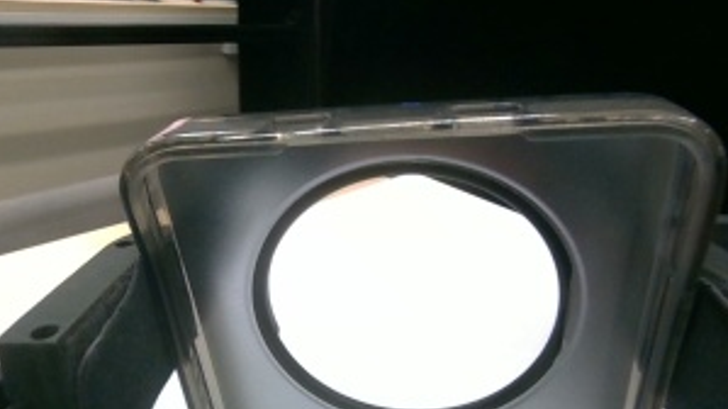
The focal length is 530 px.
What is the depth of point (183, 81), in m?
1.722
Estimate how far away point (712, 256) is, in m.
0.078
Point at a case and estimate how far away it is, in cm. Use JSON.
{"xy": [602, 164], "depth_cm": 7.0}
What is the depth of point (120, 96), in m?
1.563
